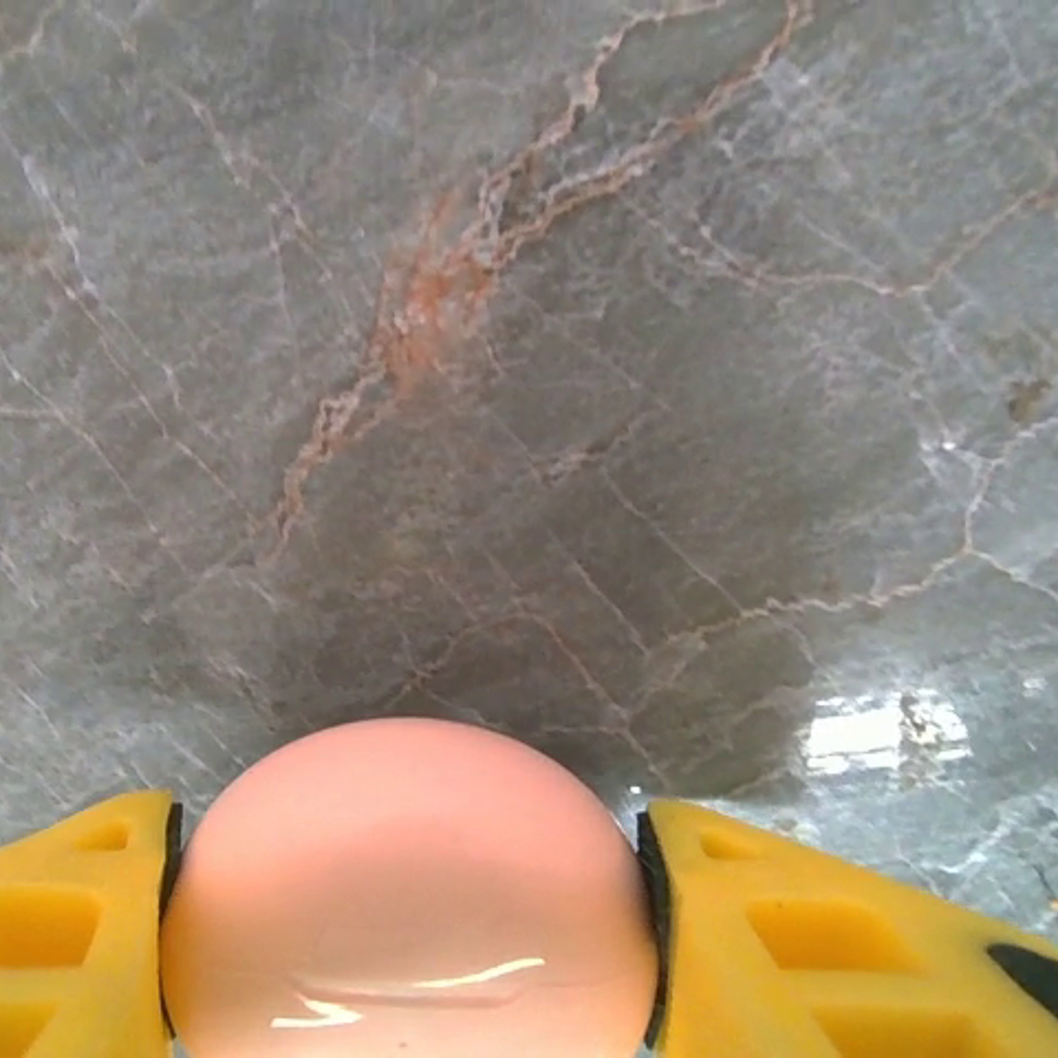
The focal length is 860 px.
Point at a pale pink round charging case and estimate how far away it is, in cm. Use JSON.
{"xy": [406, 887], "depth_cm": 7.5}
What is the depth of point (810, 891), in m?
0.071
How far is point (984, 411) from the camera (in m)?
0.081
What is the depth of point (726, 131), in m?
0.078
